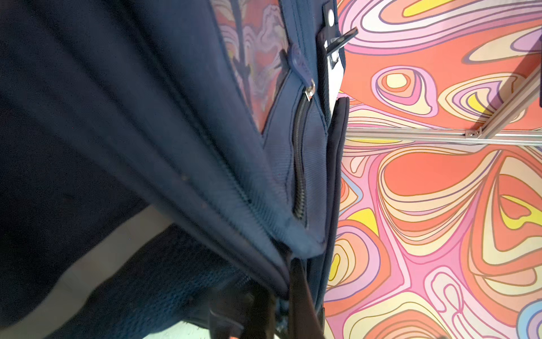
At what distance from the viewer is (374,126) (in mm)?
775

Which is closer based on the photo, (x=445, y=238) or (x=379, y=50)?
(x=379, y=50)

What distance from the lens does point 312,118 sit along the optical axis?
14.0cm

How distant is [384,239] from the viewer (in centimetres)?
67.2

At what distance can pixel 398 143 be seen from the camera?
0.749 metres

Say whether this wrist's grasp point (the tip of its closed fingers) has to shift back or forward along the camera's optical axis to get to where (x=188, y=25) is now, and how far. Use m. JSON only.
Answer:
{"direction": "back", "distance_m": 0.043}

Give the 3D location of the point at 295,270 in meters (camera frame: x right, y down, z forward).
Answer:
(0.011, 0.043, 0.084)

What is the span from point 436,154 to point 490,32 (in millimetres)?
400

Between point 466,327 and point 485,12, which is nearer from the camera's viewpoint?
point 485,12

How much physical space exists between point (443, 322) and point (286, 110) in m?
0.796

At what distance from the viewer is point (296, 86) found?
0.417 feet

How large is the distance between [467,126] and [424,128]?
116 mm

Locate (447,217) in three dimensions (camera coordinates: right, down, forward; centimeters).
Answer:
(57.4, 15.2, 61.7)

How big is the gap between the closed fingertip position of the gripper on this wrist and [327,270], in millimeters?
51

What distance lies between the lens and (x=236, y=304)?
0.240ft

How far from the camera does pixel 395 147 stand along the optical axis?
0.751 metres

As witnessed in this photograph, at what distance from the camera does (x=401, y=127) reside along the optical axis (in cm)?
73.4

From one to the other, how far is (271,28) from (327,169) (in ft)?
0.322

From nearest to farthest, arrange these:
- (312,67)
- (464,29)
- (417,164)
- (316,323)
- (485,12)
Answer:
1. (316,323)
2. (312,67)
3. (485,12)
4. (464,29)
5. (417,164)

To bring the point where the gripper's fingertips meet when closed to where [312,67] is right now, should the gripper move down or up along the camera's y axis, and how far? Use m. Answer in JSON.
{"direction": "up", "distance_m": 0.133}

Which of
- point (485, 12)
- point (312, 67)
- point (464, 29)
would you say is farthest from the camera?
point (464, 29)

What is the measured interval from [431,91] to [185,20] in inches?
28.11

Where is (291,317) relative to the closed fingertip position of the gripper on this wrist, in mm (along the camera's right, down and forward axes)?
(7, -3, -31)

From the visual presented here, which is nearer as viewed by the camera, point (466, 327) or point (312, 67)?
point (312, 67)

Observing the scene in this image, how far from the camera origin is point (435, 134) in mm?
693

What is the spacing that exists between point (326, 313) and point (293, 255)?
76.7 cm

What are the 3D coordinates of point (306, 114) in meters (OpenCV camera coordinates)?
(0.025, -0.035, 0.133)
